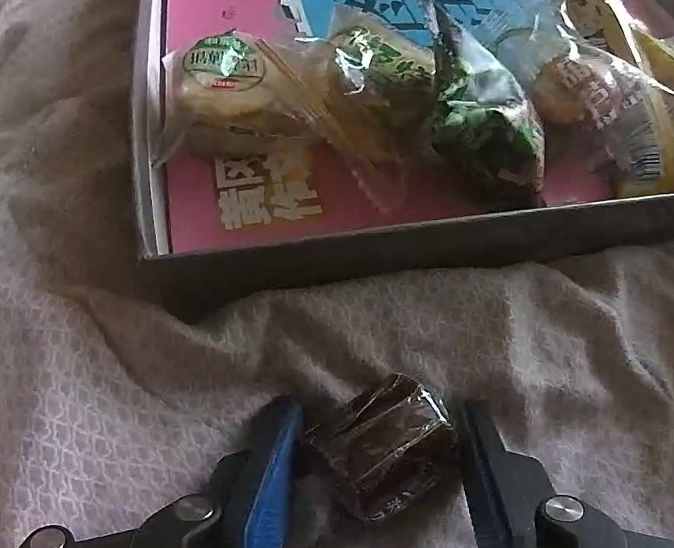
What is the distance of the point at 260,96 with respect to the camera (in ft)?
0.44

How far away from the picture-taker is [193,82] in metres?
0.13

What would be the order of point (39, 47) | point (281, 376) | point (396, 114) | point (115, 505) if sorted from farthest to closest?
point (39, 47), point (396, 114), point (281, 376), point (115, 505)

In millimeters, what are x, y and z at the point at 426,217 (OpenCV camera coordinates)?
(26, -17, 145)

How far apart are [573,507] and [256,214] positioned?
111mm

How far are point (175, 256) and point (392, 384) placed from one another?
0.06m

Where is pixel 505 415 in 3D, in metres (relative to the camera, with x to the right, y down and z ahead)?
(0.043, 0.037, 0.121)

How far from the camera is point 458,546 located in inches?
4.19

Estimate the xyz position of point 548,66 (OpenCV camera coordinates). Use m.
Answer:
(0.069, -0.069, 0.146)

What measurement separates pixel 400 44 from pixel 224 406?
119 millimetres

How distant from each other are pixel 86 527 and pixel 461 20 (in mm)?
236

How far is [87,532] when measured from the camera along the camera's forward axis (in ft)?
0.28

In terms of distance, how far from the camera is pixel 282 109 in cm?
13.4

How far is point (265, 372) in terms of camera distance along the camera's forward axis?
114 millimetres

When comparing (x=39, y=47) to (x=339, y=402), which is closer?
(x=339, y=402)

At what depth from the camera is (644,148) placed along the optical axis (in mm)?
149

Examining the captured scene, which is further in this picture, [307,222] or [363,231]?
[307,222]

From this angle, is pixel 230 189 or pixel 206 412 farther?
pixel 230 189

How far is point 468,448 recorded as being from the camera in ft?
0.33

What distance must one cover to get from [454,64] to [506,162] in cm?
3.1

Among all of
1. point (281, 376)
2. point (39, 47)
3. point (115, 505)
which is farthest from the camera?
point (39, 47)

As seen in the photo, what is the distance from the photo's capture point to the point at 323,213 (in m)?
0.15

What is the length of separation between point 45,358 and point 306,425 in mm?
63
